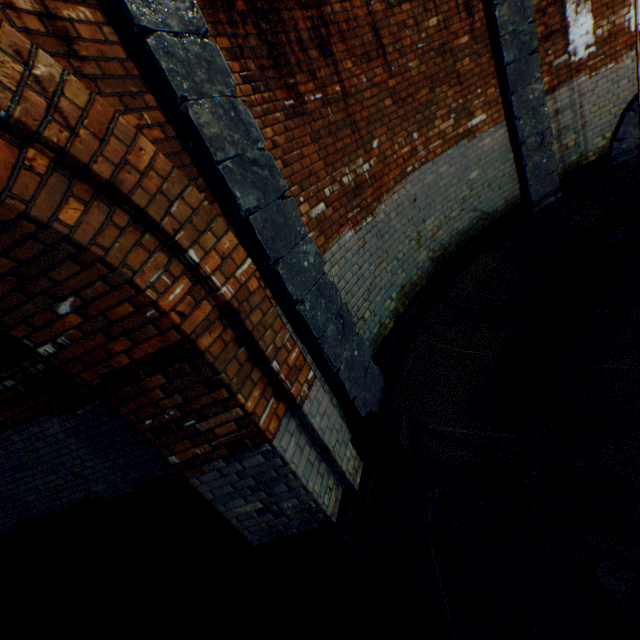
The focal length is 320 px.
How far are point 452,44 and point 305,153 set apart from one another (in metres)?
3.42

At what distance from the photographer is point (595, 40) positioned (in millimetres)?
5309

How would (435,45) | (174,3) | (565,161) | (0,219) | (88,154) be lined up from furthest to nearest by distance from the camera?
(565,161)
(435,45)
(174,3)
(88,154)
(0,219)

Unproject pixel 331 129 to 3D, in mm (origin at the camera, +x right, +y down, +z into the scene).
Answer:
(132, -2182, 3666)

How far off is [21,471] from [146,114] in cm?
424

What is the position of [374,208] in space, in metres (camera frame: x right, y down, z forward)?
(0.72, -1.46, 4.20)

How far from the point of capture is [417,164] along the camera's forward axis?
15.5 ft

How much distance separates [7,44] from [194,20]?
1.39m

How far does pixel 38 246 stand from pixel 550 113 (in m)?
7.51

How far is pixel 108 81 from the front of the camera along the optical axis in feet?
5.99

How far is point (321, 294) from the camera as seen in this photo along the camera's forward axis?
2.94 metres

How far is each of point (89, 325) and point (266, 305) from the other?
1.09 metres

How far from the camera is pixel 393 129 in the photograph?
14.4 feet

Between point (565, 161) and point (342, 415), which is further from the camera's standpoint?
point (565, 161)

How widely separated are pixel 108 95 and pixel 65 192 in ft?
2.46

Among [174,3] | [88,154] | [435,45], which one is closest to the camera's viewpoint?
[88,154]

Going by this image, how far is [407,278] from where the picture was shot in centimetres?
473

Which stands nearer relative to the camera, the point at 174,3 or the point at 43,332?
the point at 43,332

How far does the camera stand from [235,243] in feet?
7.24

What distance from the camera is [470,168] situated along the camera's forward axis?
5344 millimetres

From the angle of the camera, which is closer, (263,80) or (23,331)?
(23,331)

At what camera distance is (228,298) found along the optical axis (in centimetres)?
207

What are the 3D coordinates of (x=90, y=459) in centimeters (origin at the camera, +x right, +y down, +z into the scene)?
(-256, 156, 357)
